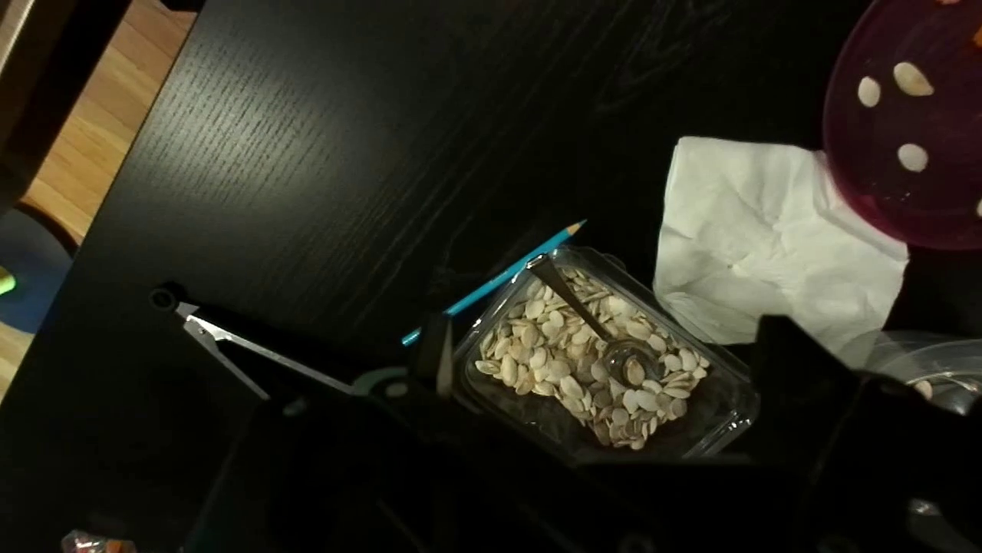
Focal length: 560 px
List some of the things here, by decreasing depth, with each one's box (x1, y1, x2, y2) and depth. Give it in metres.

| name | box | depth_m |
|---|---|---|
| blue round stool | [0, 204, 77, 333] | 1.355 |
| pumpkin seed | [559, 375, 584, 399] | 0.420 |
| pumpkin seed | [625, 358, 645, 386] | 0.418 |
| pumpkin seed | [634, 390, 658, 412] | 0.418 |
| metal spoon | [526, 254, 664, 382] | 0.410 |
| white paper napkin | [654, 137, 908, 353] | 0.388 |
| clear plastic container | [454, 247, 759, 463] | 0.386 |
| pumpkin seed | [898, 143, 928, 173] | 0.359 |
| purple plate | [823, 0, 982, 250] | 0.352 |
| pumpkin seed | [857, 77, 881, 108] | 0.346 |
| pumpkin seed | [893, 61, 934, 97] | 0.341 |
| clear plastic container | [865, 332, 982, 415] | 0.333 |

